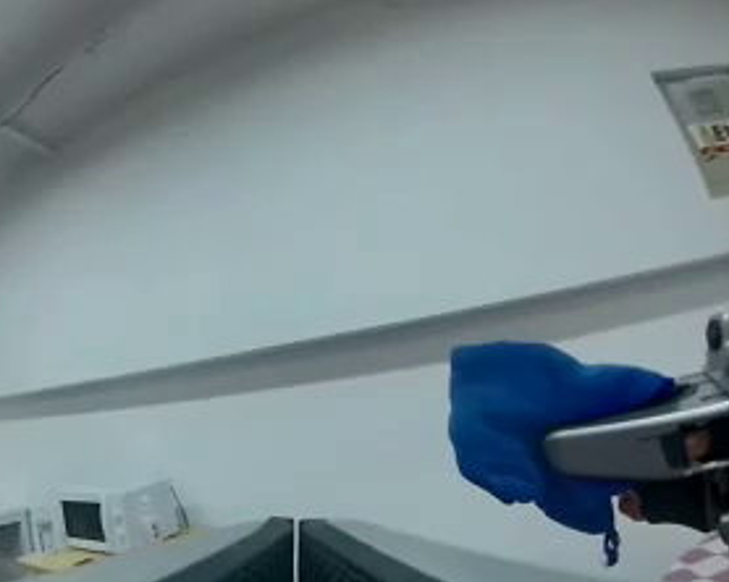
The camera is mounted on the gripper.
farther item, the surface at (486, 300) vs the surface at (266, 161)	the surface at (266, 161)
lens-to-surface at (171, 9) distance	1.54 m
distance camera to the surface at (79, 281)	1.74 m
